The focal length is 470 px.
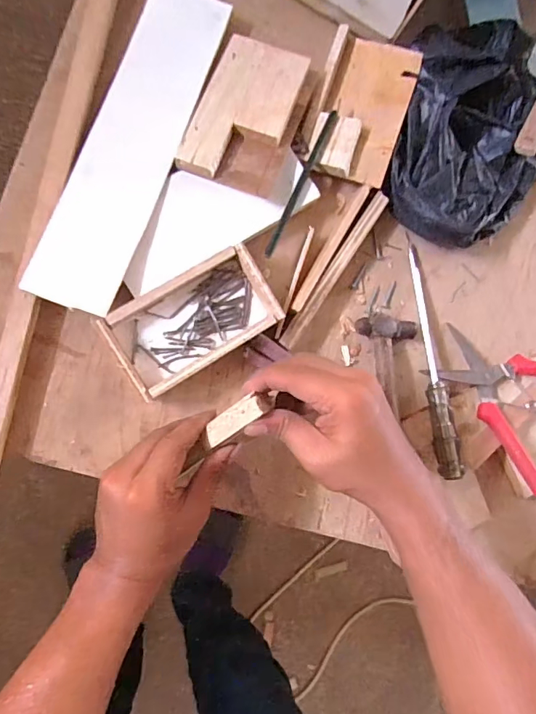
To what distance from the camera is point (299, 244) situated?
18.48 inches

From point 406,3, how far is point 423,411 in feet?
1.243

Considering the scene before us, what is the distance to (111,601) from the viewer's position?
0.342 m

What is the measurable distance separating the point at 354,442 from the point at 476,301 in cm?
26.9

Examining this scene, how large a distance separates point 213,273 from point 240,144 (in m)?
0.121

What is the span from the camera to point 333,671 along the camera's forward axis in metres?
1.152

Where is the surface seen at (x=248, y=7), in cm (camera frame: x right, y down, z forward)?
(-1.9, -33.8, 45.9)

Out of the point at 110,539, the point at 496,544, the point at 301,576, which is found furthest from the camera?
the point at 301,576

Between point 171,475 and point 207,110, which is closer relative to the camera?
point 171,475

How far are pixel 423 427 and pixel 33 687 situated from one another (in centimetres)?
37.1

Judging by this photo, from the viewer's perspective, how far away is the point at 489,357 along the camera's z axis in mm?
508

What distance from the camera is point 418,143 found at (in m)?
0.463

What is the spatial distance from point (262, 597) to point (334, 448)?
3.016 feet

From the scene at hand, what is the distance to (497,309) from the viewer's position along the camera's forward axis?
0.509 meters

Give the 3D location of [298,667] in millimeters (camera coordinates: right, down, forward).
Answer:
(72, 737, 1126)

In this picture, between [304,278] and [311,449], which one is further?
[304,278]

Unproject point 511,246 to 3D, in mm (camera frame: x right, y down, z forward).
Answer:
(265, -121, 516)

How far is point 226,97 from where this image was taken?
16.96 inches

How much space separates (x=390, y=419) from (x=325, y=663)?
107.0cm

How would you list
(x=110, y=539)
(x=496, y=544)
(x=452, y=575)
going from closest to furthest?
(x=452, y=575)
(x=110, y=539)
(x=496, y=544)

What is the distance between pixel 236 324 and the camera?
43.3 cm

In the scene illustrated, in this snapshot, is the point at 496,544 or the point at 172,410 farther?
the point at 496,544

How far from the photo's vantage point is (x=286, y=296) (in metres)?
0.456
